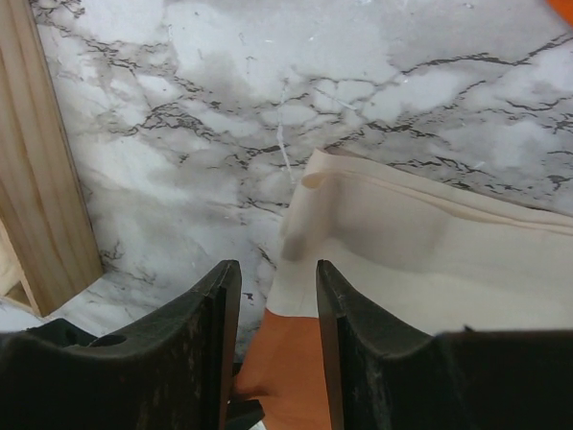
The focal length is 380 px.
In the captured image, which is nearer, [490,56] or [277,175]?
[490,56]

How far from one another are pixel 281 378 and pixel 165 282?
0.10m

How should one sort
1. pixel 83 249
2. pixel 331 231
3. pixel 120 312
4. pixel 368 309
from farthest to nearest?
pixel 120 312 > pixel 83 249 > pixel 331 231 > pixel 368 309

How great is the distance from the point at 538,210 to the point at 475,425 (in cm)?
12.8

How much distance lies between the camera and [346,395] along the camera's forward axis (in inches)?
2.68

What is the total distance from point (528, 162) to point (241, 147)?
113mm

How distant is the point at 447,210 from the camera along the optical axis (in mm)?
143

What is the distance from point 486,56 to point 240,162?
106 millimetres

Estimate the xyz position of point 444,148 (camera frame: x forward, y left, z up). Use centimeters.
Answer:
(13.4, -5.7, 2.4)

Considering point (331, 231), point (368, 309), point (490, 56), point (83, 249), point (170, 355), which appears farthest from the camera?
point (83, 249)

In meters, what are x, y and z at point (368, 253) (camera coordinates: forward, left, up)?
(0.167, -0.036, -0.017)

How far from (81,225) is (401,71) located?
0.700ft

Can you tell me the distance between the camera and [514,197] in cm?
13.1

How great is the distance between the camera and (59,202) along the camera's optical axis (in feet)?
0.73

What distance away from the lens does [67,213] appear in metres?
0.23

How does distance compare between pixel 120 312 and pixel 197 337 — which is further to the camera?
pixel 120 312

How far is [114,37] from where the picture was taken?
0.571 ft

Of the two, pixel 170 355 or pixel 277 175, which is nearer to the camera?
pixel 170 355

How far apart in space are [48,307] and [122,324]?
0.234ft

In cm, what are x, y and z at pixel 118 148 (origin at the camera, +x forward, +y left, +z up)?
(20.6, 9.2, 3.6)

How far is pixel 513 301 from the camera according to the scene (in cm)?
14.9

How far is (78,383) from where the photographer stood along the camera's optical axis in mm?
44

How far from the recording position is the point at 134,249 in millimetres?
242
